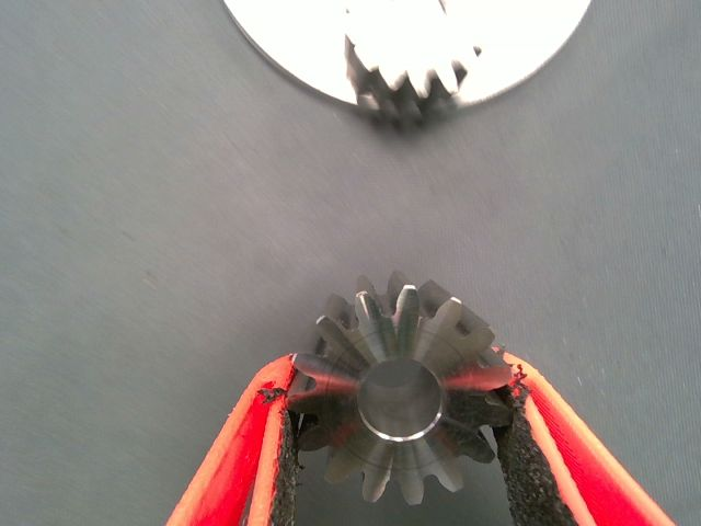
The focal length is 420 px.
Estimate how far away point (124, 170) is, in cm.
14.3
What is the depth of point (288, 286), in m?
0.147
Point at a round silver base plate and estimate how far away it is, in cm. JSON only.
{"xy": [300, 33], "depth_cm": 14.6}
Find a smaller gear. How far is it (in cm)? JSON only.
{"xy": [427, 384], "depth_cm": 8.0}
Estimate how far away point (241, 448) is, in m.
0.070
